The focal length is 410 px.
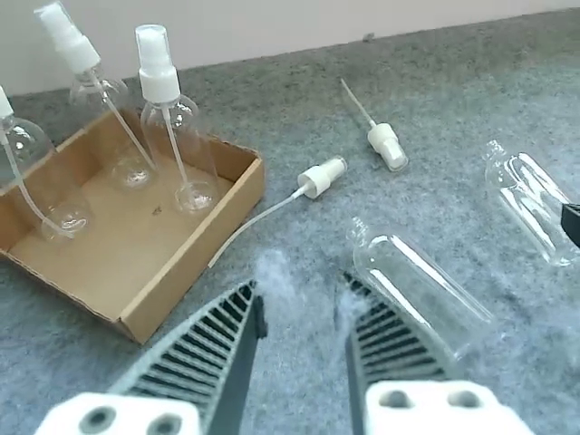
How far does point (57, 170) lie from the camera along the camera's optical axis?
294 millimetres

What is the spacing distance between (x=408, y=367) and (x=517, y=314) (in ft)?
0.674

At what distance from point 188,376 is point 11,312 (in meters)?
0.256

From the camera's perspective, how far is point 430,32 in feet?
1.492

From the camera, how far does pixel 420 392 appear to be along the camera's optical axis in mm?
78

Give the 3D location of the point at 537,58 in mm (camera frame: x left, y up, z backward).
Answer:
(-252, 162, -416)

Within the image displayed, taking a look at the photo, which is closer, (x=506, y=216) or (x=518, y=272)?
(x=518, y=272)

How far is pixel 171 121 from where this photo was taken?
0.883 feet

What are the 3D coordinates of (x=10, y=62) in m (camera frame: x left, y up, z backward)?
(0.289, 0.160, -0.422)

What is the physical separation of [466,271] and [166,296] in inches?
7.78

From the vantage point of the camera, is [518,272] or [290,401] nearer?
[290,401]

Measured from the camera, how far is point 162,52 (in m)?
0.236

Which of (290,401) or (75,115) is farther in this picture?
(75,115)

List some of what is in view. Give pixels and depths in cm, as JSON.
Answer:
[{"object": "cardboard box", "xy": [195, 272], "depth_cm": 27.5}]

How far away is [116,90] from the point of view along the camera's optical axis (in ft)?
0.964

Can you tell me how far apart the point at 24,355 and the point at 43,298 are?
0.040 m

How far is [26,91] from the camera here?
0.433 m

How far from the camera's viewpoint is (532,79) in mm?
396
